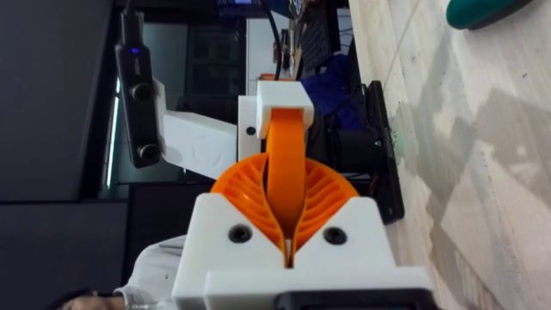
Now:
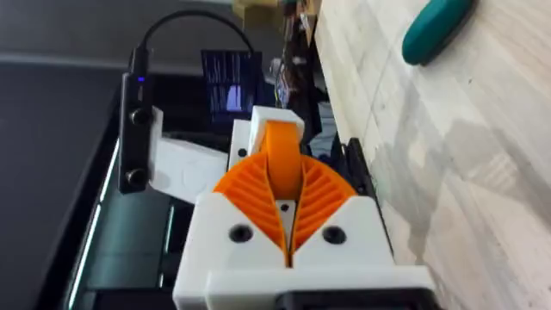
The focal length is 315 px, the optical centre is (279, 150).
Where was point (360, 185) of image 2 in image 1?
[377, 138]
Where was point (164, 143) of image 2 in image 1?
[171, 117]
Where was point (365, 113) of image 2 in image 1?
[391, 55]
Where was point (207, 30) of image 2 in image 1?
out of view
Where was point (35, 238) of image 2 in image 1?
[65, 140]
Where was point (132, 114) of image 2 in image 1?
[132, 90]
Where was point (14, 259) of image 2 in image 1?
[51, 159]
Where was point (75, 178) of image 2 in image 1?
[88, 81]
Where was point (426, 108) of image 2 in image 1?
[462, 83]
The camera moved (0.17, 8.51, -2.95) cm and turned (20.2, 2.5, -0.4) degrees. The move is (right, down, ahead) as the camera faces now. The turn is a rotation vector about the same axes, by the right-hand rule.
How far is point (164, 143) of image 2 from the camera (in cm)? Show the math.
Match in image 1: (171, 117)
Lens distortion: small
Corrected for the turn = (171, 117) rotated by (-20.2, -2.5, 0.4) degrees = (152, 229)
Parallax in y = 229 - 143 = 86 px
Pixels from centre = 229 - 150 = 79 px
Depth = (focal length × move down - pixels from centre × move ahead) / parallax = (315 × 8.51 - 79 × (-2.95)) / 86 = (2680.65 - (-233.05)) / 86 = 2913.7 / 86 = 33.9 cm
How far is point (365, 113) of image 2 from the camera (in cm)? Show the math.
Match in image 1: (391, 55)
Lens distortion: small
Corrected for the turn = (391, 55) rotated by (-20.2, -2.5, 0.4) degrees = (372, 170)
Parallax in y = 170 - 113 = 57 px
Pixels from centre = 170 - 150 = 20 px
Depth = (focal length × move down - pixels from centre × move ahead) / parallax = (315 × 8.51 - 20 × (-2.95)) / 57 = (2680.65 - (-59)) / 57 = 2739.65 / 57 = 48.1 cm
